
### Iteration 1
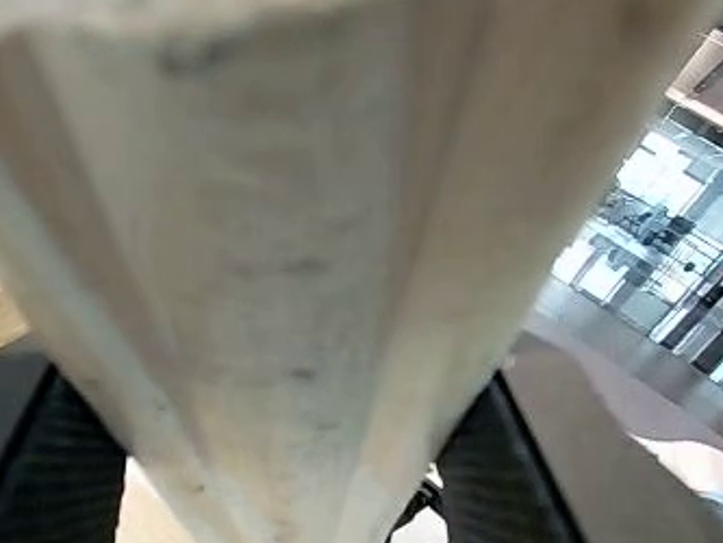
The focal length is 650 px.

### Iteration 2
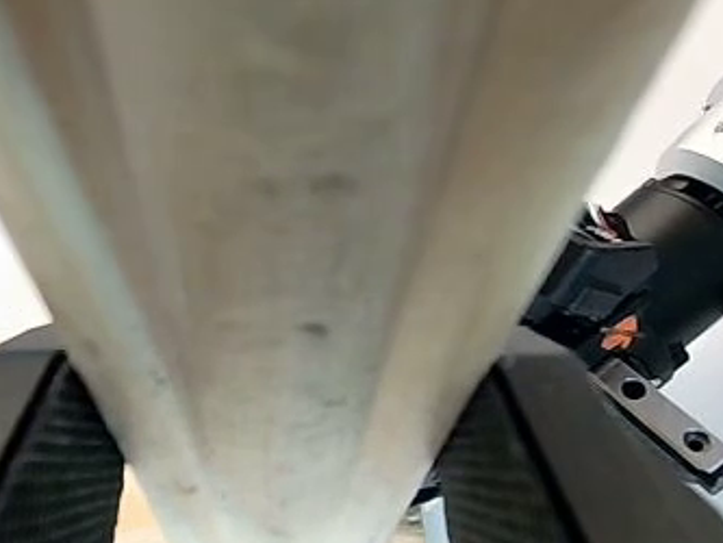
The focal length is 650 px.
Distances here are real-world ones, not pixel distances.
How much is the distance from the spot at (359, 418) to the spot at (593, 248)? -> Approximately 5.3 inches
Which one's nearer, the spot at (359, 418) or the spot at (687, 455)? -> The spot at (359, 418)
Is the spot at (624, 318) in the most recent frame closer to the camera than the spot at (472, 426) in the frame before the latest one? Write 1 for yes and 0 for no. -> 0
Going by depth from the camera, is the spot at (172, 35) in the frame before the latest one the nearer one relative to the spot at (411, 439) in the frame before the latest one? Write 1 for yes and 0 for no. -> 1
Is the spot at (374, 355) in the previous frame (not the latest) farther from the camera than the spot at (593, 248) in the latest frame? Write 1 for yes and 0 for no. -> 0
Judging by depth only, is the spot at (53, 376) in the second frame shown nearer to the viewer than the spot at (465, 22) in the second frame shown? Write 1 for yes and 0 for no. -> 0
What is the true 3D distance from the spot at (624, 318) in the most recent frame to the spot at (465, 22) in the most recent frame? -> Approximately 7.3 inches
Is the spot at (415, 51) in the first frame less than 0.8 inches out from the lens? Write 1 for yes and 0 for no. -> 0
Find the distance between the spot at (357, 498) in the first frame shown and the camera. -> Approximately 3.4 inches
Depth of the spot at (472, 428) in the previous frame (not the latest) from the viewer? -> Approximately 3.0 inches
